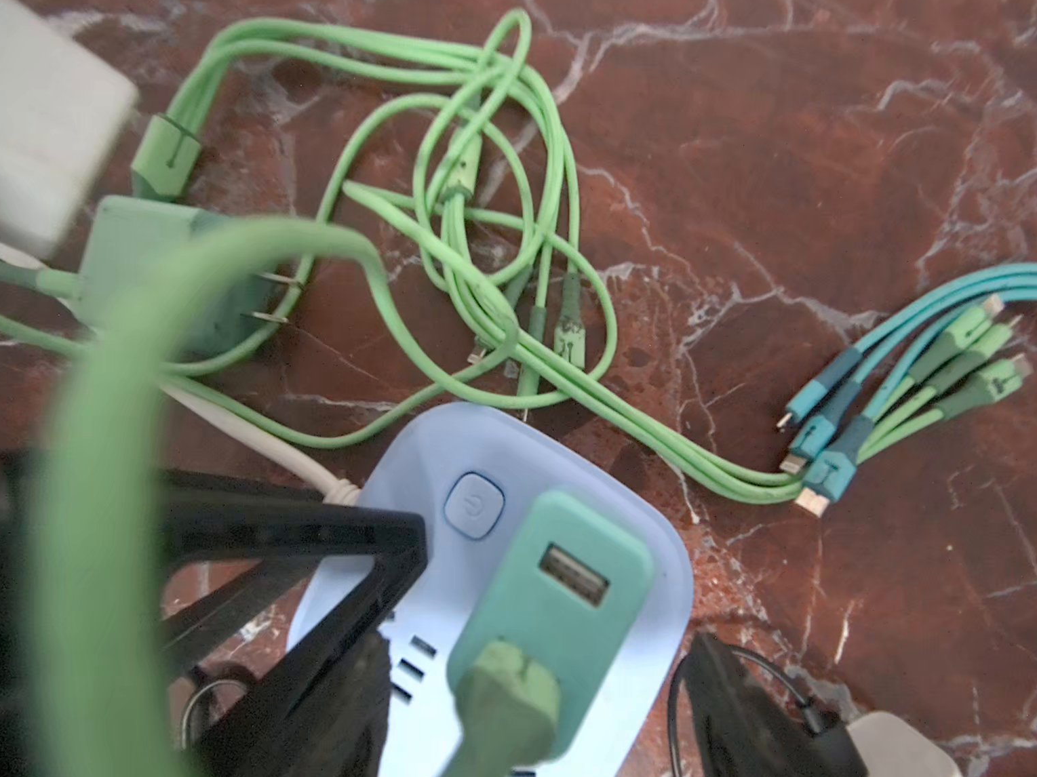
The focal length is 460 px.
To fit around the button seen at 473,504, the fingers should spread 1.5 cm.
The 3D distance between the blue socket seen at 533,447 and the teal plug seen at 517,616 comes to 5.5 cm.
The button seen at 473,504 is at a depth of 13.0 cm.
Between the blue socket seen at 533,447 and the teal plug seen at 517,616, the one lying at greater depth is the blue socket.
